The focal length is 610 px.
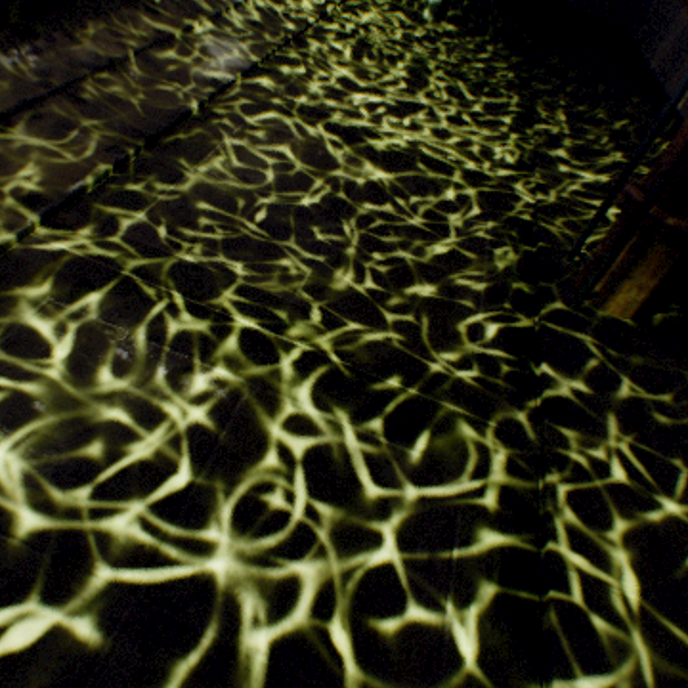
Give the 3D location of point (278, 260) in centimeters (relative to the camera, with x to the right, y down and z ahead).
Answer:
(-74, -93, 665)

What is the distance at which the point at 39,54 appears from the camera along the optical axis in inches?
280

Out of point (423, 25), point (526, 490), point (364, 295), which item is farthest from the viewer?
point (423, 25)

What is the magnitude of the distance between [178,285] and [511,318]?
3599 mm

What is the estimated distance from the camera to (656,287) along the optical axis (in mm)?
6846

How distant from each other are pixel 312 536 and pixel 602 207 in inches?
210

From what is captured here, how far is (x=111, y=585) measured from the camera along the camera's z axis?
3.73 metres

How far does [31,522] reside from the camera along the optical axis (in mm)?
3825

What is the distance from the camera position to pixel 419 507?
15.9 feet

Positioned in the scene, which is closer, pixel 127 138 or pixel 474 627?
pixel 474 627

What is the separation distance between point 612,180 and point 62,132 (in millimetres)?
8248

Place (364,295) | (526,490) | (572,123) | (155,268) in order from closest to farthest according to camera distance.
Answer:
1. (526,490)
2. (155,268)
3. (364,295)
4. (572,123)

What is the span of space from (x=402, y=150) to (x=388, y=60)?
4.55 metres

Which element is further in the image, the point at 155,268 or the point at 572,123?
the point at 572,123

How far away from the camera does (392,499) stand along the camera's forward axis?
15.9 ft

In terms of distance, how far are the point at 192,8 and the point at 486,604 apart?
1043 cm

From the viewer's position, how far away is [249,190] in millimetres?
7553

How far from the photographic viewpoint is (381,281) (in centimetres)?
696

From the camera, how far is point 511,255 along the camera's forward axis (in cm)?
793

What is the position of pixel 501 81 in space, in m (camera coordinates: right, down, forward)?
(3.58, -6.07, 14.09)

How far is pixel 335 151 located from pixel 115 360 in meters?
5.26

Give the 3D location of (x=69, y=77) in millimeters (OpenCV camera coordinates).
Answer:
(-3447, -3356, 7164)

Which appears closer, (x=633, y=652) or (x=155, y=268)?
(x=633, y=652)
